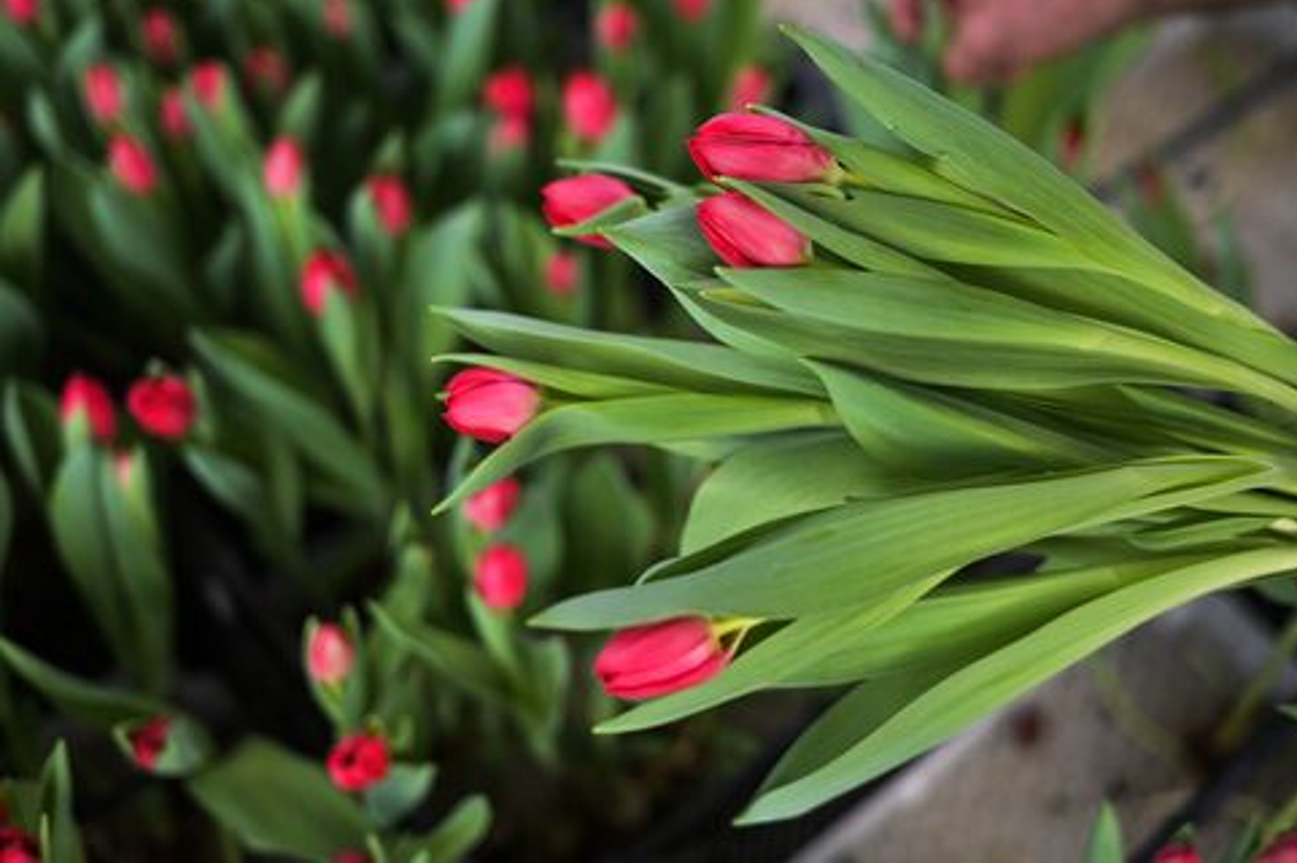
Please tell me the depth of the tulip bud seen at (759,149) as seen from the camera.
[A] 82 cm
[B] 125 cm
A
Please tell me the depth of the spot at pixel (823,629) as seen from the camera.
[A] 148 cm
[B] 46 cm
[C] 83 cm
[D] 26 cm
C
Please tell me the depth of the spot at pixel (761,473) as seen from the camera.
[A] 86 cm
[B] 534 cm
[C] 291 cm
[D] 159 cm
A
